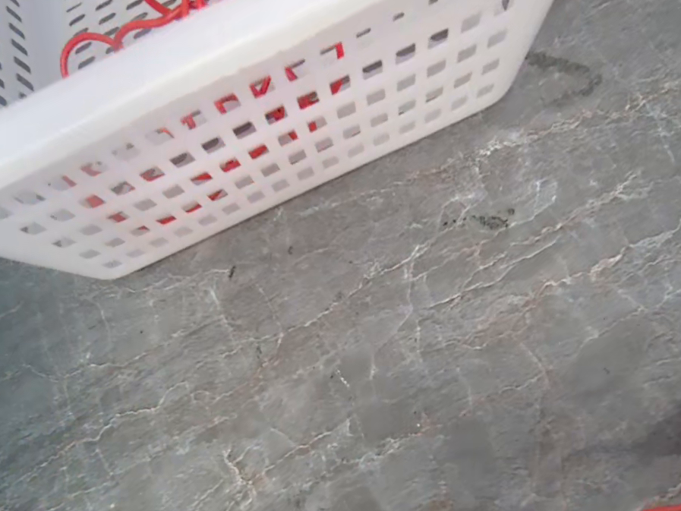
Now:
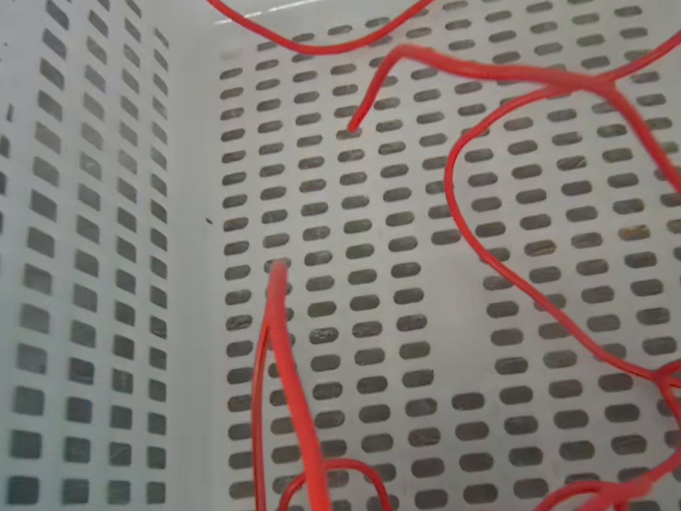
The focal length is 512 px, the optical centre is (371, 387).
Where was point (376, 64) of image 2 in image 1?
out of view
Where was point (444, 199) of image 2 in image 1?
out of view
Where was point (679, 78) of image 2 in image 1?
out of view
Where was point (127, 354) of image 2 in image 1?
out of view
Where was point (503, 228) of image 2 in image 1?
out of view
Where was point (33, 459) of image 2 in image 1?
out of view
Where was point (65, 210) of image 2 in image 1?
out of view
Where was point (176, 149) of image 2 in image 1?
out of view
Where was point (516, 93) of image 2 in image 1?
out of view
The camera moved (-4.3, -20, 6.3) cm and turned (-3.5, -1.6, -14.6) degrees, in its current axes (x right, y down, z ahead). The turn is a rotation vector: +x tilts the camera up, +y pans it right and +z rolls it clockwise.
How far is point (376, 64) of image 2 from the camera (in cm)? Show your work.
Same point in image 1: out of view, so can't triangulate
Estimated depth ≈ 20.6 cm
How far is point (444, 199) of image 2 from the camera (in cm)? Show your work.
Same point in image 1: out of view, so can't triangulate
Estimated depth ≈ 18.7 cm
